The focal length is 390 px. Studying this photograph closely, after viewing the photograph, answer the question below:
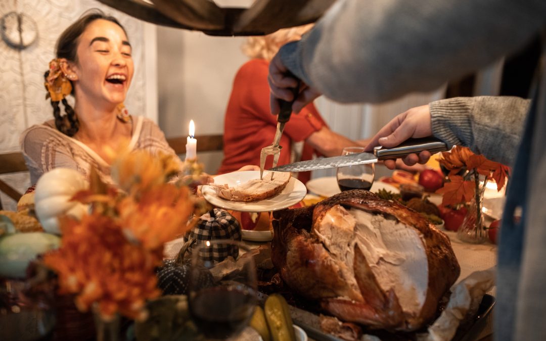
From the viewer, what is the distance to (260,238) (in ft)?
4.11

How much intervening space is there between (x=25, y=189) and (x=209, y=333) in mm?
2274

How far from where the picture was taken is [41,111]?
7.59 feet

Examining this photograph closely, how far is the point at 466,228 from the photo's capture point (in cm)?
146

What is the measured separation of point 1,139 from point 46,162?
2.48ft

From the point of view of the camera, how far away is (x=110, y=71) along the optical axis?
1.82 meters

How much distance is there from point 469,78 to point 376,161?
144 inches

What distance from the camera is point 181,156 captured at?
2977mm

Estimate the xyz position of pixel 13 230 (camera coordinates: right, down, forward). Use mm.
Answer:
(-445, 102, 671)

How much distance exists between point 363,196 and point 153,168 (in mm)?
621

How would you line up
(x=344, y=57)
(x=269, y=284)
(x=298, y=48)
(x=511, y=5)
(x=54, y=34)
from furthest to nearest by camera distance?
(x=54, y=34) → (x=269, y=284) → (x=298, y=48) → (x=344, y=57) → (x=511, y=5)

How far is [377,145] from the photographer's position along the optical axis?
1181 mm

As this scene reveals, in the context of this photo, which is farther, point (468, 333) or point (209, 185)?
point (209, 185)

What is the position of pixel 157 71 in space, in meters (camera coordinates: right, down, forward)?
(-0.84, -0.71, 2.83)

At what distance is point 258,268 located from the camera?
102 cm

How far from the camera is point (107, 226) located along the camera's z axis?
533mm

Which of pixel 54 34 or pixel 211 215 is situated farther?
pixel 54 34

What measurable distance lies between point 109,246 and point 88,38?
1578 millimetres

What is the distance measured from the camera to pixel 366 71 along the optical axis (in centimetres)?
56

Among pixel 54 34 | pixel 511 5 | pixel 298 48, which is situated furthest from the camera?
pixel 54 34

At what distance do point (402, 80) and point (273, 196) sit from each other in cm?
57

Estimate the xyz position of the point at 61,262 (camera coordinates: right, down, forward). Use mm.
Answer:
(-276, 120, 512)

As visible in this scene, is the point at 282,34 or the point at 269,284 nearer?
the point at 269,284
